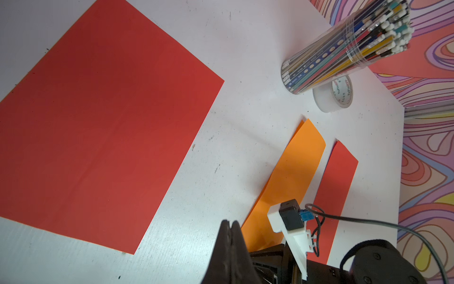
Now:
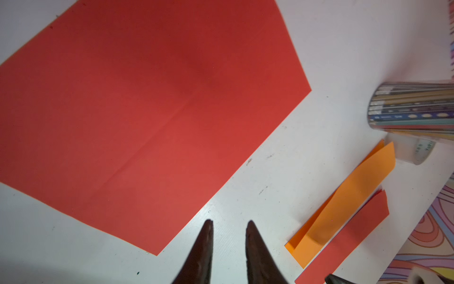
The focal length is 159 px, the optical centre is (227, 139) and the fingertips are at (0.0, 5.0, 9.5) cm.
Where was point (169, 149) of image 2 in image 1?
[118, 154]
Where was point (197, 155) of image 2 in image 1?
[144, 152]
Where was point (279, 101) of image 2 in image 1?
[200, 95]
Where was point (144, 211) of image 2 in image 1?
[110, 212]
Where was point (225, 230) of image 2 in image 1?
[194, 214]
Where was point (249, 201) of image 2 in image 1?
[208, 181]
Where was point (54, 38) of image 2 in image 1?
[15, 98]
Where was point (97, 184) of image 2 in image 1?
[62, 196]
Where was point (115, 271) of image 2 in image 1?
[96, 279]
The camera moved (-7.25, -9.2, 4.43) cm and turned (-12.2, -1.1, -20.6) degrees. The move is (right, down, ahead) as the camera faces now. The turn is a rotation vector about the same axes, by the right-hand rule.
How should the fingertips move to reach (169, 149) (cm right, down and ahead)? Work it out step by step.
Same point in image 1: (118, 154)
Lens distortion: small
With the camera's turn undone = (118, 154) rotated by (12.2, 1.1, 20.6) degrees = (127, 81)
Shift in y = 81 - 149 = -68 px
Pixels from centre = 81 - 139 = -58 px
Depth = (focal length * move down - pixels from centre * move ahead) / shift = (159 * (-9.2) - (-58) * 4.43) / (-68) = (-1462.8 - (-256.94)) / (-68) = -1205.86 / (-68) = 17.7 cm
Right of the camera = (x - centre x) * depth / focal length = (169 - 227) * 17.7 / 159 = -6.5 cm
Down from the camera = (y - centre y) * depth / focal length = (149 - 139) * 17.7 / 159 = 1.1 cm
Offset = (right, down, depth) - fingertips = (-6.5, 1.1, 17.7) - (0.0, 5.0, 9.5) = (-6.5, -3.9, 8.2) cm
If I closed now, would that point be between the fingertips? no
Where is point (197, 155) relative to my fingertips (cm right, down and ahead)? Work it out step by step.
Same point in image 1: (144, 152)
Lens distortion: small
With the camera's turn undone = (144, 152) rotated by (12.2, 1.1, 20.6) degrees = (153, 89)
Shift in y = 89 - 155 = -66 px
Pixels from centre = 89 - 139 = -50 px
Depth = (focal length * move down - pixels from centre * move ahead) / shift = (159 * (-9.2) - (-50) * 4.43) / (-66) = (-1462.8 - (-221.5)) / (-66) = -1241.3 / (-66) = 18.8 cm
Right of the camera: about -3.6 cm
Down from the camera: about 1.7 cm
Offset = (right, down, depth) - fingertips = (-3.6, 1.7, 18.8) - (0.0, 5.0, 9.5) = (-3.6, -3.3, 9.3) cm
If I closed now, would that point be between the fingertips? no
